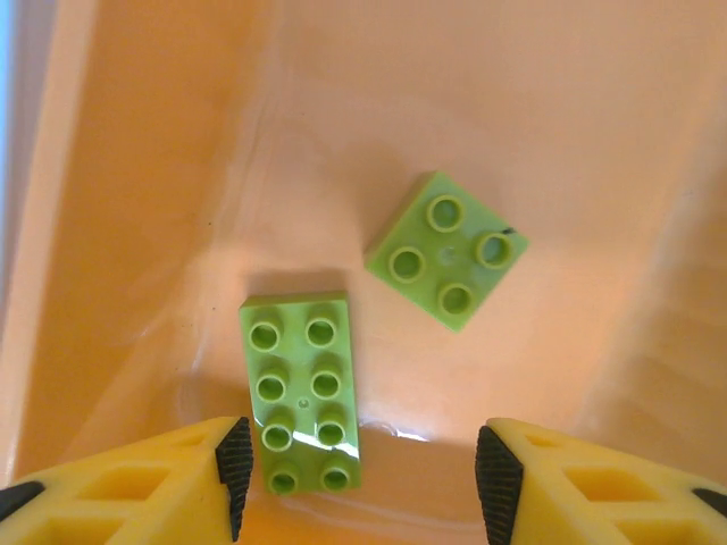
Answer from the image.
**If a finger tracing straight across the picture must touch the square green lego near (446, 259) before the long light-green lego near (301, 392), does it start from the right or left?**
Right.

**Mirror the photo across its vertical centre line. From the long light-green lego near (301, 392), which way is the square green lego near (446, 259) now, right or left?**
Left.

